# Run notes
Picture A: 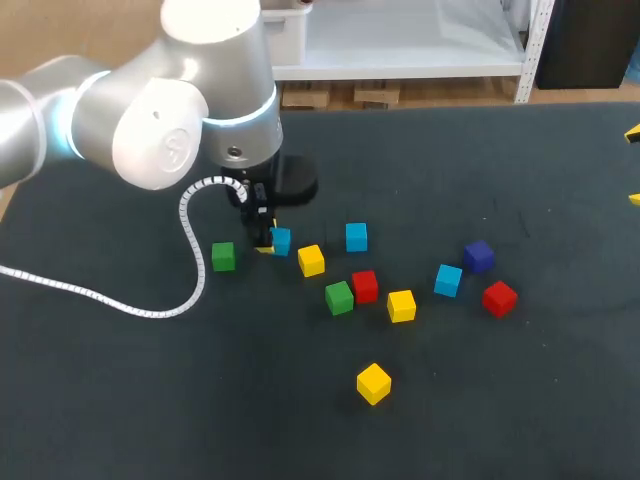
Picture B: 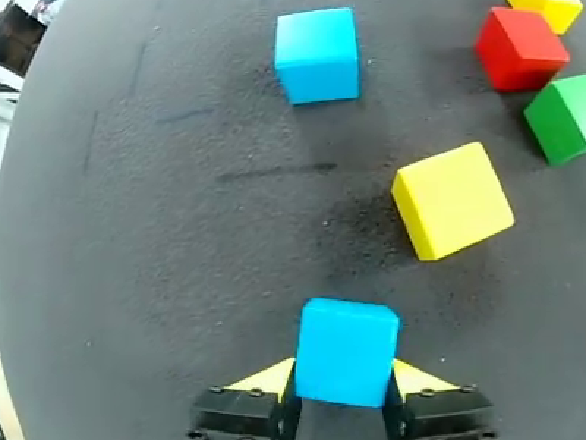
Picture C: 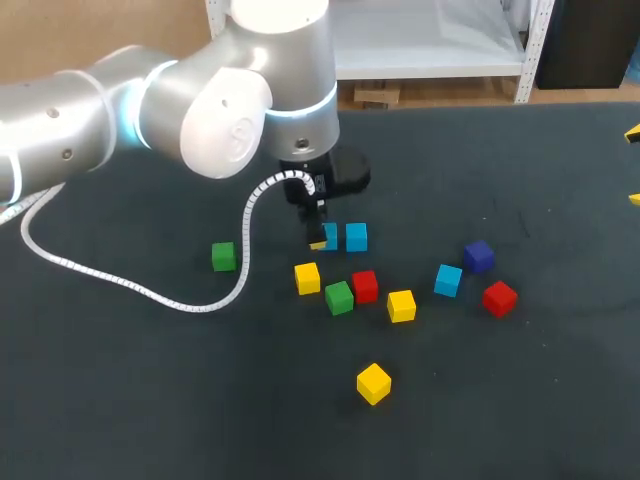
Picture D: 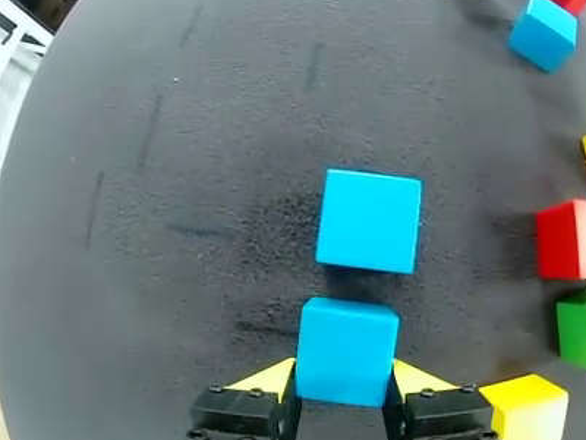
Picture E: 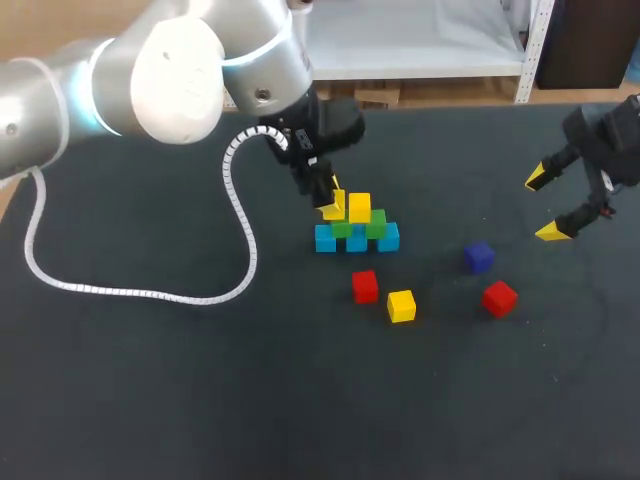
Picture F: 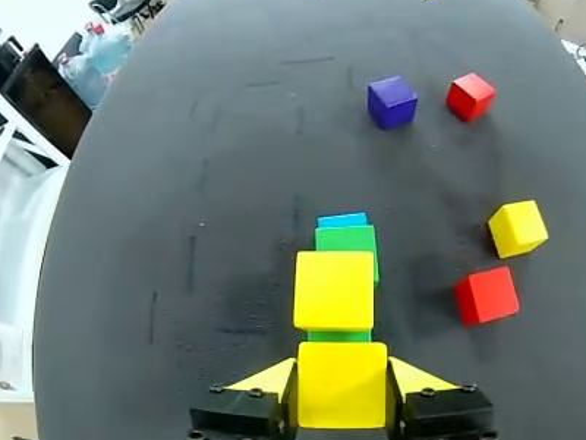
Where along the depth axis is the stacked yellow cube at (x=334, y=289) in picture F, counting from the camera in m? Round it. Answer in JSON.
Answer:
{"answer_m": 0.12}
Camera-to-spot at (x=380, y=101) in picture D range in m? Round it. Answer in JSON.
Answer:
{"answer_m": 0.13}
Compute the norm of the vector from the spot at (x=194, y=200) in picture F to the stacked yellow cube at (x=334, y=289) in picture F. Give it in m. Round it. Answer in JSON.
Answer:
{"answer_m": 0.18}
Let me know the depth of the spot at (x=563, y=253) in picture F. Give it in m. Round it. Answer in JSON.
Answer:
{"answer_m": 0.18}
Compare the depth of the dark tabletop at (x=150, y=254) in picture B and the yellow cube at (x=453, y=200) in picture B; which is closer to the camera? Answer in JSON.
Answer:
{"answer": "yellow cube"}
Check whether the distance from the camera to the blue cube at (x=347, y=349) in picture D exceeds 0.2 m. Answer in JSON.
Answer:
{"answer": false}
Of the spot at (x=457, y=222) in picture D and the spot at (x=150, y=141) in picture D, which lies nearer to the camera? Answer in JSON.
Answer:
{"answer": "spot at (x=457, y=222) in picture D"}
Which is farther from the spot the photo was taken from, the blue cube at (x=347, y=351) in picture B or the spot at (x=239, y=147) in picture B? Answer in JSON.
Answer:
{"answer": "spot at (x=239, y=147) in picture B"}
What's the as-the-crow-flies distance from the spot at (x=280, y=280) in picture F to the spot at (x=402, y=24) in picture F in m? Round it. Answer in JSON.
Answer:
{"answer_m": 0.34}
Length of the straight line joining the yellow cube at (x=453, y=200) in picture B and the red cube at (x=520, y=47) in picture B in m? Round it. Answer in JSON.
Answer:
{"answer_m": 0.08}
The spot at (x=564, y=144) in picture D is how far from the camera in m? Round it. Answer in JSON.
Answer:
{"answer_m": 0.11}
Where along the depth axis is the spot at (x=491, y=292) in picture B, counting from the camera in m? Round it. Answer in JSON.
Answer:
{"answer_m": 0.11}
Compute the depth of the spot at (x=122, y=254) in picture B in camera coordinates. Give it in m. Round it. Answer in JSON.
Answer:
{"answer_m": 0.15}
